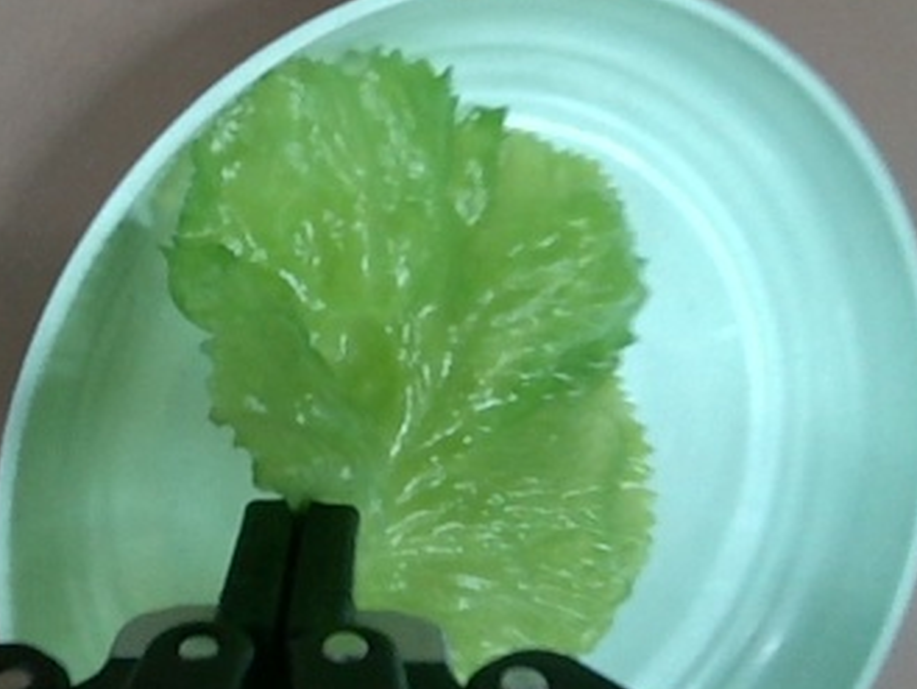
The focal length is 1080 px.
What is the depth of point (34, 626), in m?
0.179
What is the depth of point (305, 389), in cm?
15.8
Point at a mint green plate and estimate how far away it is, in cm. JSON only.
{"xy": [804, 327], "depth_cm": 23.8}
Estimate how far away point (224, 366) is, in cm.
16.0
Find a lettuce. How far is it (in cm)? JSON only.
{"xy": [413, 355], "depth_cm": 16.0}
